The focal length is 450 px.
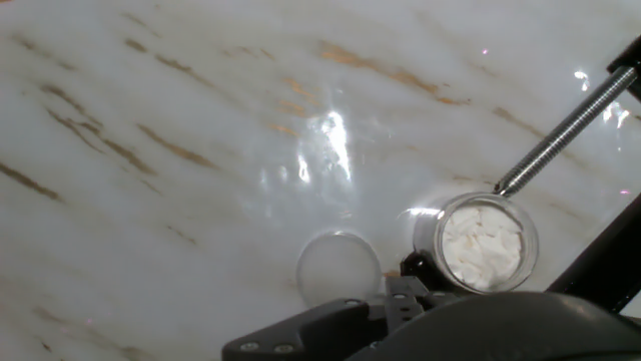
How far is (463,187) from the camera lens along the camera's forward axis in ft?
1.190

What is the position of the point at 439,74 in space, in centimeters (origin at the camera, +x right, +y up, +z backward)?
(9.1, 8.7, -36.9)

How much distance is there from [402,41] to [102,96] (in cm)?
24.8

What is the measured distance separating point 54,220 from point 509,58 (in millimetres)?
387

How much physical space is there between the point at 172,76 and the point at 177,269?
155 millimetres

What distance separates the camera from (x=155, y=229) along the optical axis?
361 millimetres

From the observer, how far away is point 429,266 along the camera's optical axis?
326mm

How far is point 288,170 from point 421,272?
0.423ft

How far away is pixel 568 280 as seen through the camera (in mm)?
355

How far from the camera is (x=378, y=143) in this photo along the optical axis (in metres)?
0.365

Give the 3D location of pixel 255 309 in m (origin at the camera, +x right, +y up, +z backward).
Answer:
(-0.056, -0.100, -0.356)

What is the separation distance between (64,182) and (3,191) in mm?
49

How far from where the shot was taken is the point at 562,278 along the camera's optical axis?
14.07 inches

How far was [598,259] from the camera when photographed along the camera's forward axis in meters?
0.353

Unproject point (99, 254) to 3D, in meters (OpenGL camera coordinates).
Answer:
(-0.179, -0.057, -0.359)

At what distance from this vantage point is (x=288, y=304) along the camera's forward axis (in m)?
0.356

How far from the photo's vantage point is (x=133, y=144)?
0.366 m

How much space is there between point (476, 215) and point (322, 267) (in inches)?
4.90
